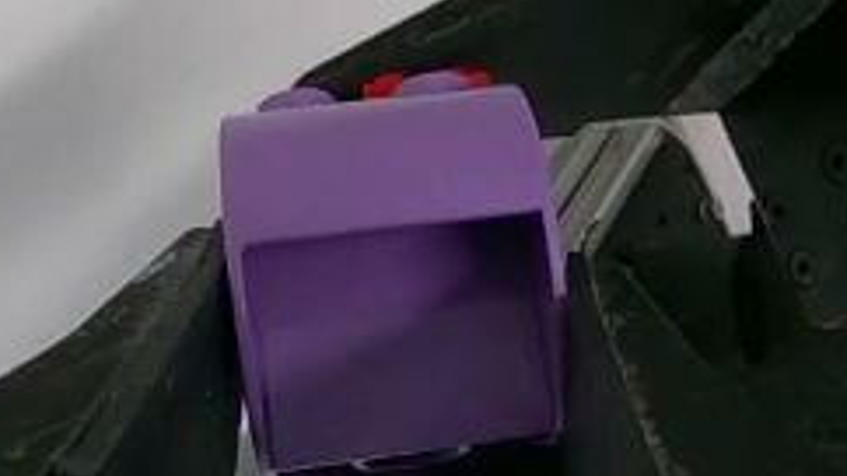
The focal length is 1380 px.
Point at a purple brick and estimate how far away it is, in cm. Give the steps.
Position in the image: (393, 327)
Edges: (235, 307), (564, 262)
Span in pixels = √((564 − 235)² + (307 − 262)²) = 332 px
Real span ≈ 3.2 cm
Distance = focal length × real span ÷ span in pixels = 1380 × 3.2 ÷ 332 = 13.3 cm
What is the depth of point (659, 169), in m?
0.625
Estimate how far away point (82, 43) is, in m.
0.391
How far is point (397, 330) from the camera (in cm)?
13.5
